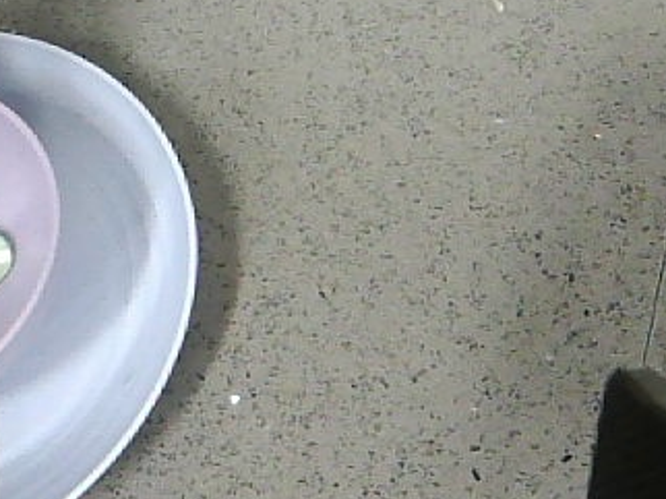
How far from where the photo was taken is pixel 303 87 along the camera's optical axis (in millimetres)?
448

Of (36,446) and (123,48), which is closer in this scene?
(36,446)

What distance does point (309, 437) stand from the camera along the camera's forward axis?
1.250 feet

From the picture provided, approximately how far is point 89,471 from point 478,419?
0.140 metres

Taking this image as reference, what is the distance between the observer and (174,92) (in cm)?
45.0

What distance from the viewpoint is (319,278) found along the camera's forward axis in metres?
0.408

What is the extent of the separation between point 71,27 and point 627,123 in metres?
0.254

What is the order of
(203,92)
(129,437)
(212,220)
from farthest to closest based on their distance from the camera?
(203,92) > (212,220) > (129,437)

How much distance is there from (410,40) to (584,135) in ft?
0.290

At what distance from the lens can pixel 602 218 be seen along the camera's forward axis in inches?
16.33

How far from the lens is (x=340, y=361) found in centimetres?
39.3

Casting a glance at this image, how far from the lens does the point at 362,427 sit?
0.382 meters

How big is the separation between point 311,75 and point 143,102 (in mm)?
76

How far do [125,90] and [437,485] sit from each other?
0.197 m

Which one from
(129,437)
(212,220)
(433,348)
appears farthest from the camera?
(212,220)

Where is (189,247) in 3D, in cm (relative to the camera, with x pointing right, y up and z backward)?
(-5.4, 0.1, -38.5)

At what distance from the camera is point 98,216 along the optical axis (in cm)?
41.5

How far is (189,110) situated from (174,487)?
0.163 metres

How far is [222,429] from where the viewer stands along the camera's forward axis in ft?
1.259

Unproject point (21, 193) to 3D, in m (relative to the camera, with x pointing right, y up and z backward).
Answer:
(-0.124, 0.022, -0.402)

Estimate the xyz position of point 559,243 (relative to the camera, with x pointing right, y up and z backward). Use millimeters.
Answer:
(90, 3, -411)

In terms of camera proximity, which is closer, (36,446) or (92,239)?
(36,446)
